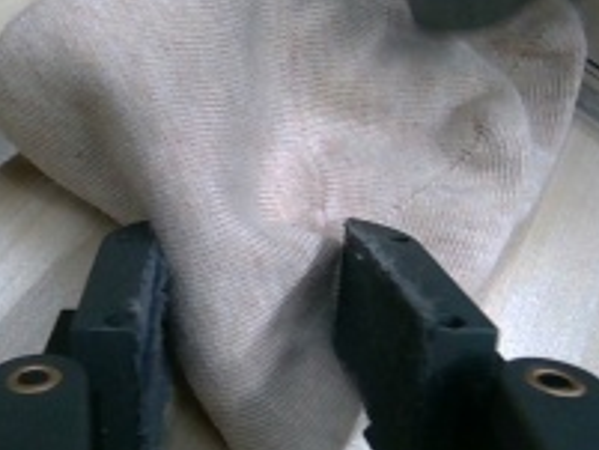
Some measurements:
Question: What depth would a depth sensor at the camera report for the spot at [558, 186] (millimetres)? Just the number.
Answer: 165

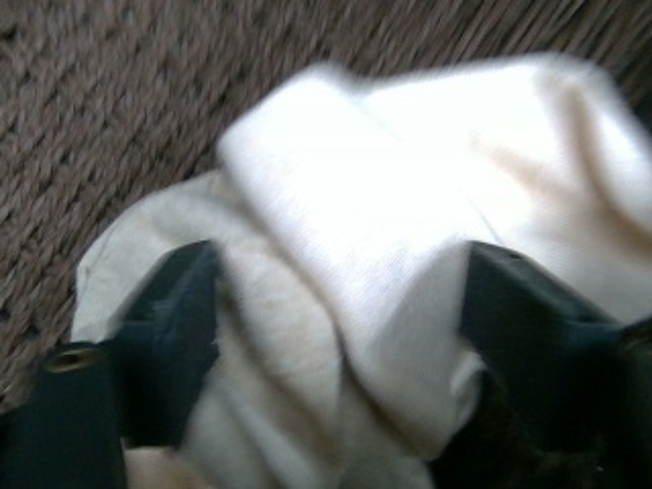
Question: What depth would a depth sensor at the camera report for the spot at [284, 390] (millimetres)? Just the number.
Answer: 97

